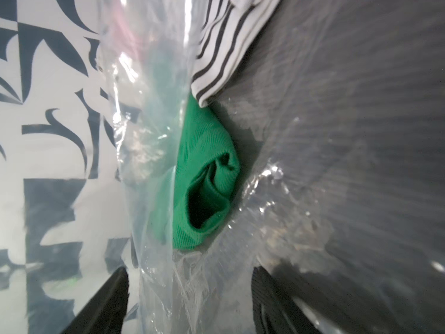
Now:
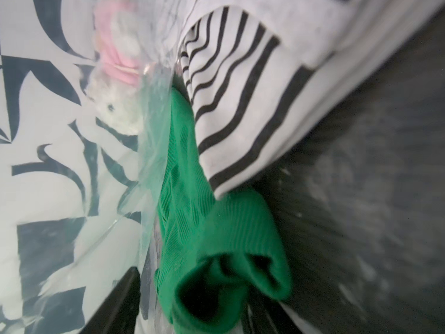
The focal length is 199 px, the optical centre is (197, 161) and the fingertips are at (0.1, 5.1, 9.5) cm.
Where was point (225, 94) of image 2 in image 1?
[208, 44]
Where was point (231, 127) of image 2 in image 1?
[210, 64]
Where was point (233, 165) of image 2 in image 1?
[210, 84]
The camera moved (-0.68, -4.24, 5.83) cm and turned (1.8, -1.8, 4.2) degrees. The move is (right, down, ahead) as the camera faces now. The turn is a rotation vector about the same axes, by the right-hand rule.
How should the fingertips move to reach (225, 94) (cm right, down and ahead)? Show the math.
In image 1: (208, 44)
Lens distortion: small, but non-square pixels can throw off triangulation
Depth ≈ 8.4 cm
Right of the camera ≈ 1.2 cm
Down from the camera ≈ -2.6 cm
Offset = (right, down, depth) - fingertips = (1.2, -2.6, 8.4) - (0.1, 5.1, 9.5) = (1.1, -7.7, -1.1) cm
If I closed now, would that point be between the fingertips? no
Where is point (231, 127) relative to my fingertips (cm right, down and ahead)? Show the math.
In image 1: (210, 64)
Lens distortion: small, but non-square pixels can throw off triangulation
Depth ≈ 7.8 cm
Right of the camera = (x - centre x) · depth / focal length = (231 - 197) · 7.8 / 199 = 1.3 cm
Down from the camera = (y - centre y) · depth / focal length = (127 - 161) · 7.8 / 199 = -1.3 cm
Offset = (right, down, depth) - fingertips = (1.3, -1.3, 7.8) - (0.1, 5.1, 9.5) = (1.2, -6.4, -1.7) cm
If I closed now, would that point be between the fingertips? no
